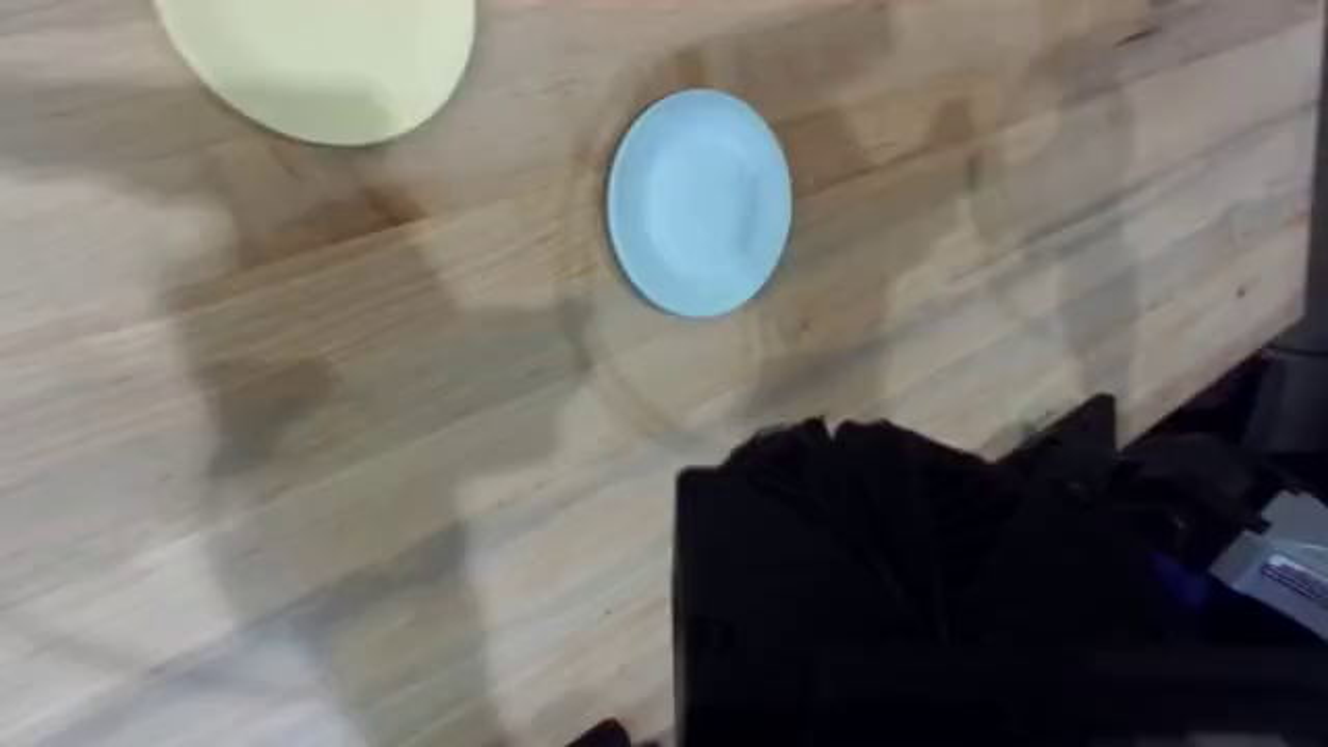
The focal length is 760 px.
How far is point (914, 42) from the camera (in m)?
0.461
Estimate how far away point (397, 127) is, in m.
0.308
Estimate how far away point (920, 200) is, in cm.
48.7
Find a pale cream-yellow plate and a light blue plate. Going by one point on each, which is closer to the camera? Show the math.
Pale cream-yellow plate: pixel (314, 61), depth ≈ 29.2 cm
Light blue plate: pixel (700, 200), depth ≈ 39.4 cm
Comparison: 29.2 < 39.4
Answer: pale cream-yellow plate
